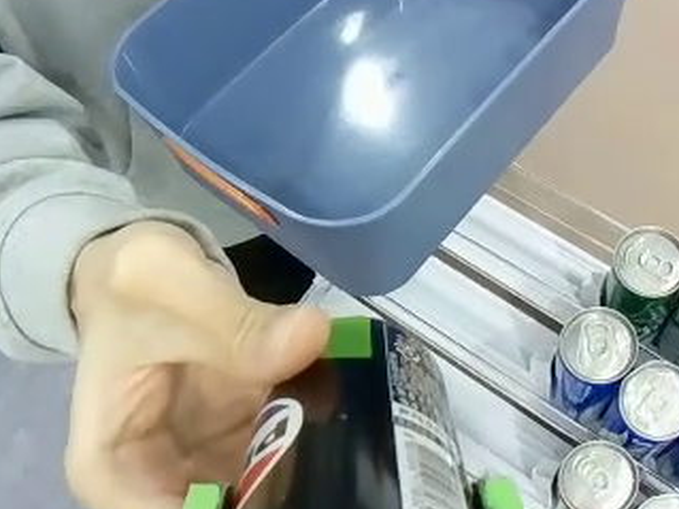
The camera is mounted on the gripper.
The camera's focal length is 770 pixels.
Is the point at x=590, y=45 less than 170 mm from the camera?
no
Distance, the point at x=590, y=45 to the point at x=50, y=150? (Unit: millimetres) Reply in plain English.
About 306 mm, straight-line.
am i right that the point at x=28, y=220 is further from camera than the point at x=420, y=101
no
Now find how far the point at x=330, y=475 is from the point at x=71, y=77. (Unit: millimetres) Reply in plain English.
Straight line: 429 mm.
